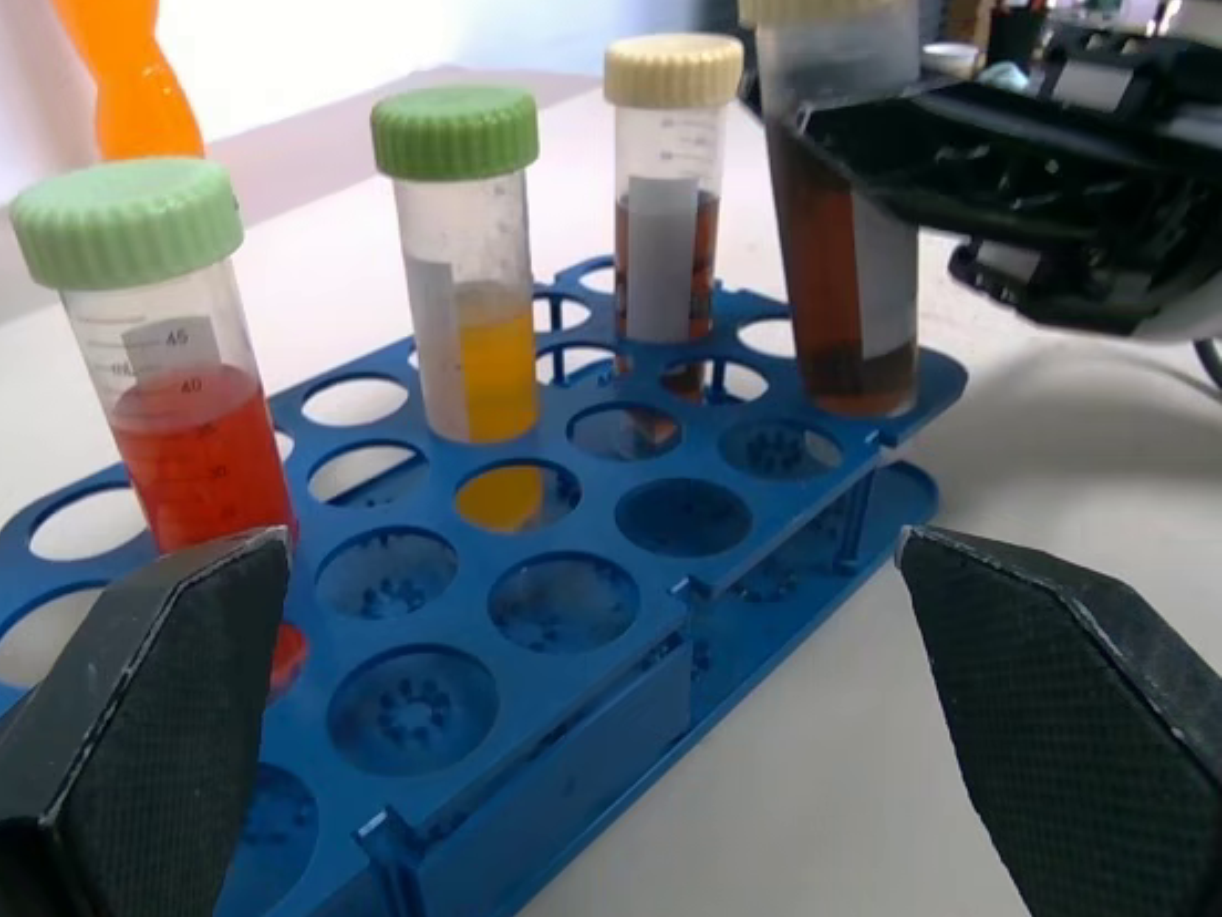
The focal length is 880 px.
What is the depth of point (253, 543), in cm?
9.3
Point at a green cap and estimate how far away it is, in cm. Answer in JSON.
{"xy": [118, 224], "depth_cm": 13.6}
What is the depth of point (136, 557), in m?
0.19
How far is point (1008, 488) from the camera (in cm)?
24.5
